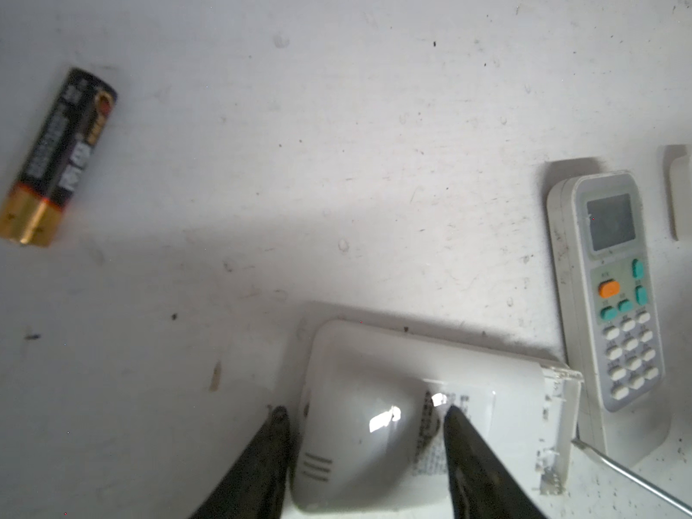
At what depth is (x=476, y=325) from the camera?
12.5 cm

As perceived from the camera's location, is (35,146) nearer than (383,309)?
Yes

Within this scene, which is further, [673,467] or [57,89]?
[673,467]

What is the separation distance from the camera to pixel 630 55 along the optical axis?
0.540 feet

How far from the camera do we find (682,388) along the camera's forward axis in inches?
6.96

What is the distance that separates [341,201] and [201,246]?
0.048 metres

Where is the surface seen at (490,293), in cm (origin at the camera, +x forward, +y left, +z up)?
(12.7, -6.5, -1.4)

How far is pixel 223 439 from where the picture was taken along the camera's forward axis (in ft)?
0.312

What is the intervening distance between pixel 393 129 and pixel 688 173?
19.6 centimetres

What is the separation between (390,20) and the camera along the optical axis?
114mm

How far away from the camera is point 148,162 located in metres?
0.089

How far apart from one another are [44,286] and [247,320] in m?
0.051

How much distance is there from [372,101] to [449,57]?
0.045 meters

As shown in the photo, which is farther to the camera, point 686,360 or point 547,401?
point 686,360

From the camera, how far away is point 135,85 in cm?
8.8

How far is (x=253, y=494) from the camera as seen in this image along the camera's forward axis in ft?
0.230

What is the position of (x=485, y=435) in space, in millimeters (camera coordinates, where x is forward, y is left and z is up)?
(104, -51, -60)

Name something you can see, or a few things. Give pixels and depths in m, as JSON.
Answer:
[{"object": "white table", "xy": [355, 134], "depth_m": 0.108}, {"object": "black-and-gold cylindrical battery", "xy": [53, 157], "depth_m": 0.076}]
